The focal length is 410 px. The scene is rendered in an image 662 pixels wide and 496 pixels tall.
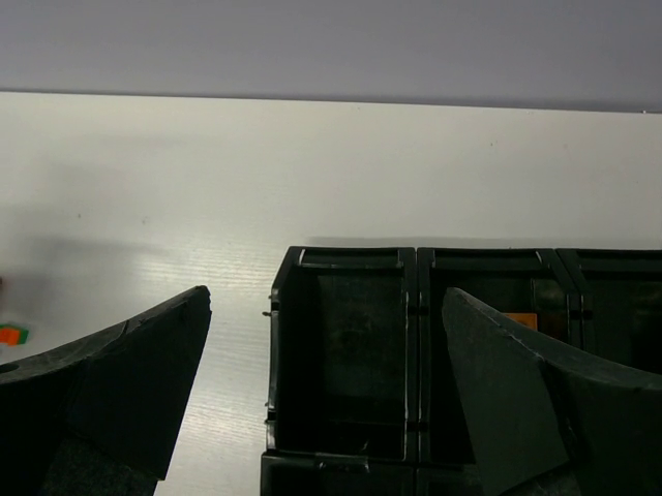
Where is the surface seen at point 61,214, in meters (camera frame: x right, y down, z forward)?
(-0.321, -0.036, 0.464)

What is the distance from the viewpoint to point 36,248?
1.521ft

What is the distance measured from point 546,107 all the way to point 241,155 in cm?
32.0

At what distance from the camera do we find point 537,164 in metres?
0.399

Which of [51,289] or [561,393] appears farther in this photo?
[51,289]

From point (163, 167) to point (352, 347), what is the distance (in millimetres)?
286

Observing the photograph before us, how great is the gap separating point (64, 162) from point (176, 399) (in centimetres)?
46.8

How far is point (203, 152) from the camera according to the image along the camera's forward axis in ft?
1.472

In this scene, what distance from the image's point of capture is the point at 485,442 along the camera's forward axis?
0.106 metres

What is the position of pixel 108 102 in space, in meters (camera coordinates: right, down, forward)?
(-0.272, -0.168, 0.473)

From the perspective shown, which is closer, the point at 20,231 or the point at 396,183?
the point at 396,183

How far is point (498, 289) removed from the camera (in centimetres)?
38.8

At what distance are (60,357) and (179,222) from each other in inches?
15.02

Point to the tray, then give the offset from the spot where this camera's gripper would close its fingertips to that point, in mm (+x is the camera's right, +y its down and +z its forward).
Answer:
[340,361], offset (7, 95, 250)

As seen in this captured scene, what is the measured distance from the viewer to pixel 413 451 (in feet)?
1.012

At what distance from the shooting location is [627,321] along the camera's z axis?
1.211ft

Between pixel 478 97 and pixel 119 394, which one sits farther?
pixel 478 97

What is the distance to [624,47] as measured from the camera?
316 millimetres
